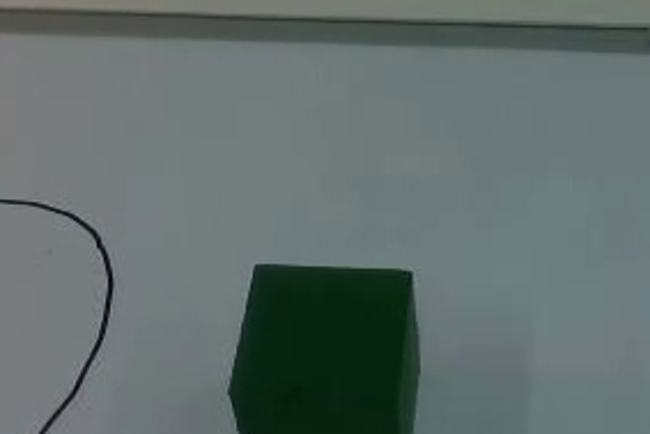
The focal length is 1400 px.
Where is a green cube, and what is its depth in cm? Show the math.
Pixel: (327, 373)
Opposite edges: (233, 371), (419, 379)
Apparent span = √((419 − 233)² + (379 − 371)²) = 186 px
Actual span ≈ 5.8 cm
Depth = focal length × actual span / apparent span = 1400 × 5.8 / 186 = 43.7 cm
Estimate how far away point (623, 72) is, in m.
0.561
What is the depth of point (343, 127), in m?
0.544
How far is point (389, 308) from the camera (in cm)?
41.8
